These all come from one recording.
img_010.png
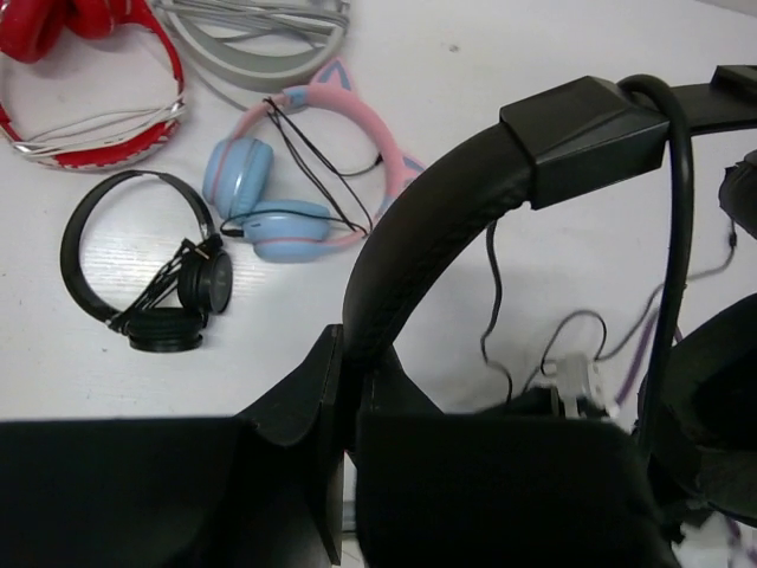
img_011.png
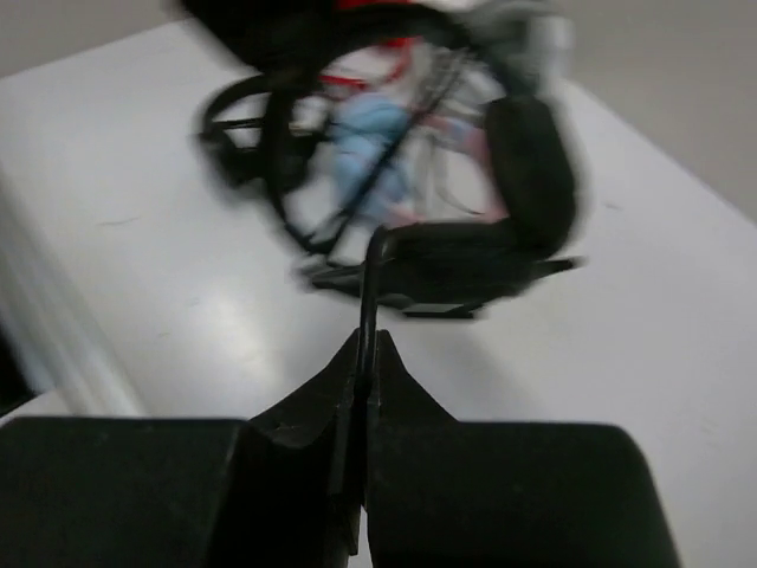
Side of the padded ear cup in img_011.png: right.
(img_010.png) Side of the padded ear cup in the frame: left.
